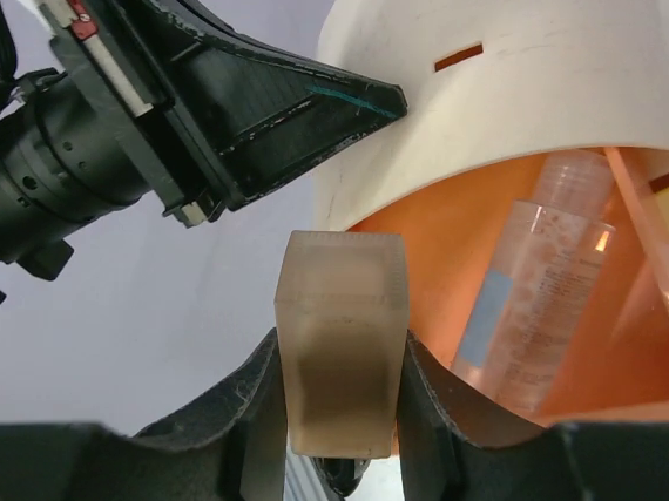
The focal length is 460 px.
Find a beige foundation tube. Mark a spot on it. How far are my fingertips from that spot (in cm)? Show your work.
Where the fingertips would meet: pixel (345, 337), depth ≈ 14.9 cm
Beige foundation tube: pixel (340, 356), depth ≈ 11.8 cm
Ahead = object depth − fingertip depth = 11.8 − 14.9 = -3.1 cm
Right of the fingertips ≈ -0.1 cm
Down from the fingertips ≈ 0.0 cm
Distance = √(ahead² + right² + down²) = √((-3.1)² + (-0.1)² + 0.0²) = 3.1 cm
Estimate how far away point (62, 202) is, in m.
0.199
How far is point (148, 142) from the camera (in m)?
0.173
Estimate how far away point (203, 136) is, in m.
0.182
